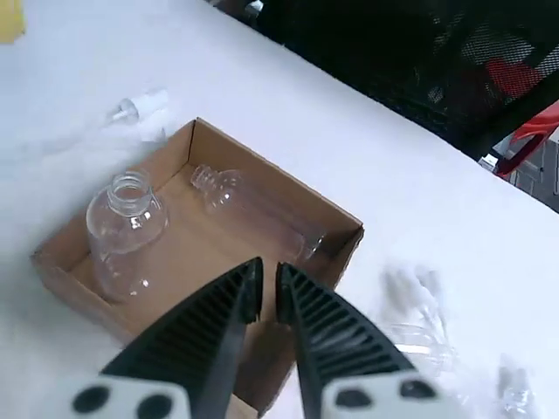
relative depth the surface at (x=350, y=106) wrt the surface at (x=83, y=334): 221 mm
